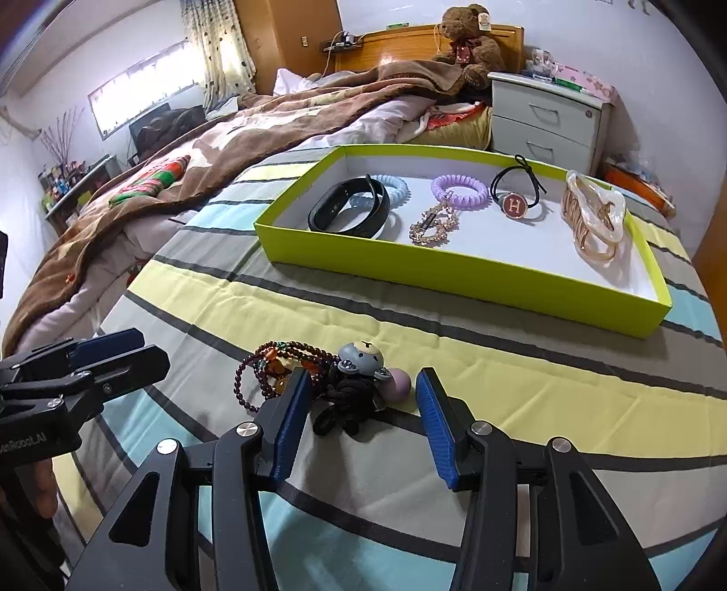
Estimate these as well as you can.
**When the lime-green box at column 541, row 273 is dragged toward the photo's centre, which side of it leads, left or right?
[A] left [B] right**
A

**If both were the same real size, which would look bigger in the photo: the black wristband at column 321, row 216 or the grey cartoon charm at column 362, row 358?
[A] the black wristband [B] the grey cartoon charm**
B

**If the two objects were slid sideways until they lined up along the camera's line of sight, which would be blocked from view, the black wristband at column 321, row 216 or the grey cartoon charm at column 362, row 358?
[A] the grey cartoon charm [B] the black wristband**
B

